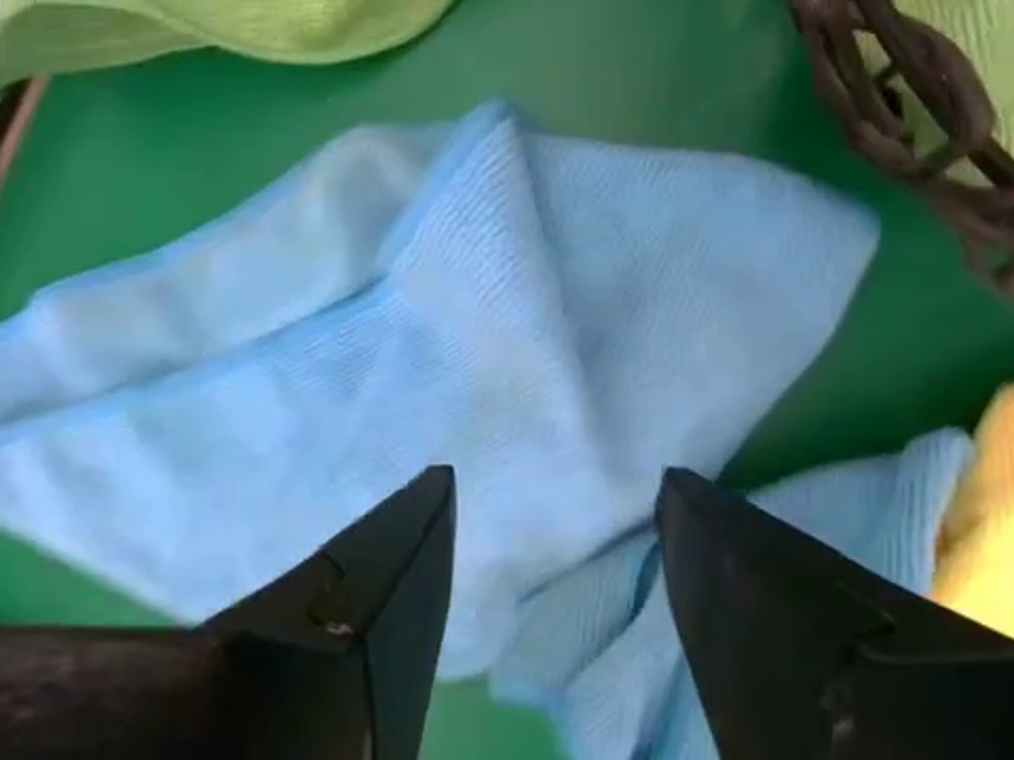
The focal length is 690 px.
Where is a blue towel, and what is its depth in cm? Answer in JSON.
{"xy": [529, 307], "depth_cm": 19.2}
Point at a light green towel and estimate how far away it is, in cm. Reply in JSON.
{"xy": [41, 34], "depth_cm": 18.9}
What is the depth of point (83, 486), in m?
0.231
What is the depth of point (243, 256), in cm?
22.7
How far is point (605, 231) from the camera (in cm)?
19.8
